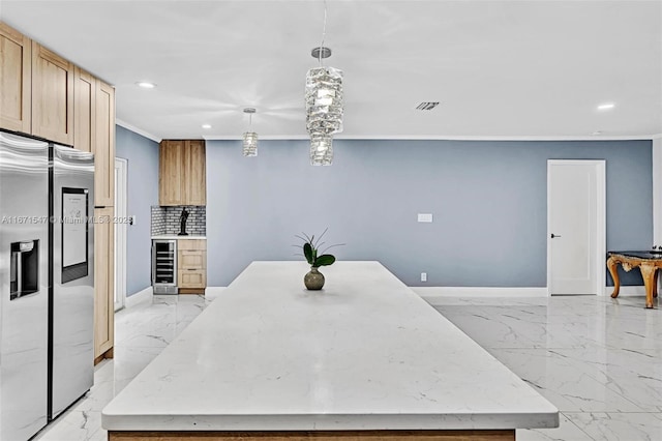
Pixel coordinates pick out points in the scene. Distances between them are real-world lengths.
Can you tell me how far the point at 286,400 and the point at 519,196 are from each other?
6.08 m

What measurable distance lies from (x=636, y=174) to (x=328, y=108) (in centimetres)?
636

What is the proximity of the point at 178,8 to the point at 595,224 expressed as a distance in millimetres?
6395

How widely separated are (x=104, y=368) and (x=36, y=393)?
1.14 m

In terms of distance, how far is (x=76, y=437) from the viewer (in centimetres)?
243

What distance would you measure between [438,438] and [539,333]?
402 centimetres

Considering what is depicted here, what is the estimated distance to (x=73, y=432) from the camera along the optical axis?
2.49 m

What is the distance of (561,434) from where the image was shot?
8.09 feet

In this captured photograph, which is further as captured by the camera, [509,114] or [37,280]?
[509,114]

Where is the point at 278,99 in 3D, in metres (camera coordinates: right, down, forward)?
(-0.49, -1.13, 4.04)

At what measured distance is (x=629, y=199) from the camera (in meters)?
6.32

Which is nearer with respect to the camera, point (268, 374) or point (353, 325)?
point (268, 374)

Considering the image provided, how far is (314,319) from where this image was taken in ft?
5.87

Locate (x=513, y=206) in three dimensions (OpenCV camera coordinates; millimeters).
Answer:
(2685, -205, 6312)

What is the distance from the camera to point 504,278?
632 cm

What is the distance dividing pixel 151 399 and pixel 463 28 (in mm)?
2424

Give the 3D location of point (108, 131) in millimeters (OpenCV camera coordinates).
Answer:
(-1857, -737, 3576)

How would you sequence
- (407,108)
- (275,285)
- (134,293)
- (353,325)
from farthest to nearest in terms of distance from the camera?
(134,293) > (407,108) > (275,285) > (353,325)

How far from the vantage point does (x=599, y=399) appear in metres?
2.93

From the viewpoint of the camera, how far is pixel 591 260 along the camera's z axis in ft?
21.0

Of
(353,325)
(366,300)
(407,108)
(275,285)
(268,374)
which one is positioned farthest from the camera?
(407,108)

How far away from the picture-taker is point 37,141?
2395 millimetres

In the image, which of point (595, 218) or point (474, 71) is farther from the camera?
point (595, 218)
